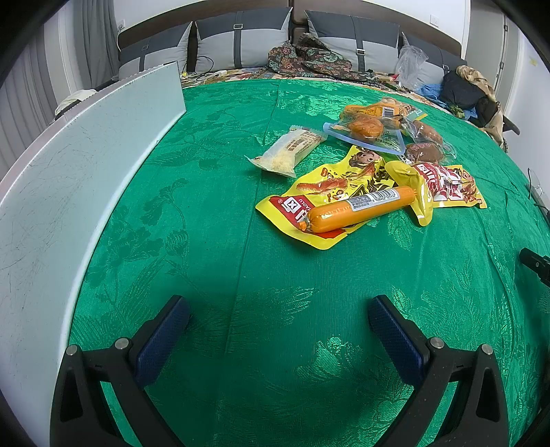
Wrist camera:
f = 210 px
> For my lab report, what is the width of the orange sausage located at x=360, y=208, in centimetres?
Around 1.6 cm, I'd say.
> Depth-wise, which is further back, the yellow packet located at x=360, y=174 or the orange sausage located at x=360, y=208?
The farther one is the yellow packet.
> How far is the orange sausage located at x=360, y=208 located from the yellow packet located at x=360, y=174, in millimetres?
Approximately 56 mm.
